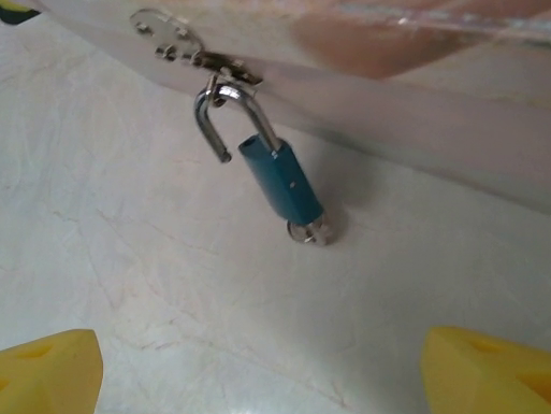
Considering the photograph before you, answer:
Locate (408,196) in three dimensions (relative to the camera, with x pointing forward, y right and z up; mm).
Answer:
(133, 41, 3)

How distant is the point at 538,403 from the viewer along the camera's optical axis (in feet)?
0.21

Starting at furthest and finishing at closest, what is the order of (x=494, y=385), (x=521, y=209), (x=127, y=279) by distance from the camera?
(x=127, y=279) > (x=521, y=209) > (x=494, y=385)

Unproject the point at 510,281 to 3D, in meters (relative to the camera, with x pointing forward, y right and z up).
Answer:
(0.114, 0.061, -0.019)

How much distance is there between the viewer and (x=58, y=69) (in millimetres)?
283

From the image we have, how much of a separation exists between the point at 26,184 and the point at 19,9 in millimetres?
114

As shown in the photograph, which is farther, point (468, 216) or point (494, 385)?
point (468, 216)

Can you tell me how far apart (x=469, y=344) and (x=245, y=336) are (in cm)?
8.6

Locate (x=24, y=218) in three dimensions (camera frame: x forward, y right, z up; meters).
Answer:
(0.257, -0.158, -0.008)

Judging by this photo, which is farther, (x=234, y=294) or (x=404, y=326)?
(x=234, y=294)

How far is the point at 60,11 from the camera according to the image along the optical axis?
0.12 m

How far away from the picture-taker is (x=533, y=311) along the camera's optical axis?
110 millimetres

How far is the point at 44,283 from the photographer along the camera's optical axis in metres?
0.23

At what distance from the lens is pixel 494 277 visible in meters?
0.12

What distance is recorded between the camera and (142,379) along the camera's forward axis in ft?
0.56

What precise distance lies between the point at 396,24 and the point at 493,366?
0.06m

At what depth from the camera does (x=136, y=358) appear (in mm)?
176

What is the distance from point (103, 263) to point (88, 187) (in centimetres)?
4.9

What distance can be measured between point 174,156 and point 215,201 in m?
0.04

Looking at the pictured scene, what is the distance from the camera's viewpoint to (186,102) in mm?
200

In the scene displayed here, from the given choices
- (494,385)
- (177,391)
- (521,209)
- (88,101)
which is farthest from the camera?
(88,101)

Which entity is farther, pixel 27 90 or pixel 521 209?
pixel 27 90

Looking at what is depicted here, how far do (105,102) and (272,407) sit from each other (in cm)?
18.8
